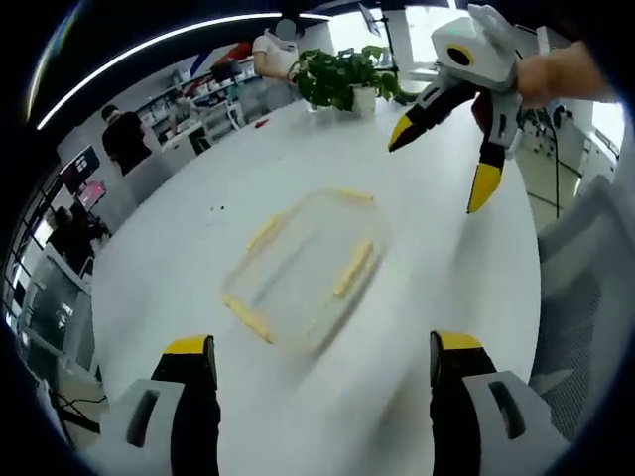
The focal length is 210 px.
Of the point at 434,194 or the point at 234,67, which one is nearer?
the point at 434,194

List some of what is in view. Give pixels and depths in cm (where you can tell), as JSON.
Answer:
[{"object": "white round table", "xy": [178, 259], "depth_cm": 34.3}, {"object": "potted plant", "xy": [341, 77], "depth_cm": 51.1}, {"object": "clear plastic food container", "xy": [303, 268]}]

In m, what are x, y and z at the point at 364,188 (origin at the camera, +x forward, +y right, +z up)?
(0.361, 0.073, 0.088)

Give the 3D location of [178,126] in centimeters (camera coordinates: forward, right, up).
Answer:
(269.1, -259.2, 200.2)

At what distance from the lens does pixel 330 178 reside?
0.405 meters

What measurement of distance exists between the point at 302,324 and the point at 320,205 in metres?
0.201

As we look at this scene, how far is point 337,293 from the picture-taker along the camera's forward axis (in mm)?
163

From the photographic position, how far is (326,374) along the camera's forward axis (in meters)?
0.178

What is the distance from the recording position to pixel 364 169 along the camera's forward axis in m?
0.405

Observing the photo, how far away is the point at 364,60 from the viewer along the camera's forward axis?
19.47 inches

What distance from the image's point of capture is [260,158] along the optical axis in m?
0.562

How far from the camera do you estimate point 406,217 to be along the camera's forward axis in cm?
29.6

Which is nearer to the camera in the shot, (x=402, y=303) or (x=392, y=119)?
(x=402, y=303)

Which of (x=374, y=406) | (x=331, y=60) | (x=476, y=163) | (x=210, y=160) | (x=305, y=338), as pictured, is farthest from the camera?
(x=210, y=160)

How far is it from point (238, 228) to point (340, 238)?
18.8cm

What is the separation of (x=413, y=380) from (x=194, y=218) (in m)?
0.504

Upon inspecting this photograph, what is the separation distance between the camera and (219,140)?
2.421 metres

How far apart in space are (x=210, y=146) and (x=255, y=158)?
2.457 meters
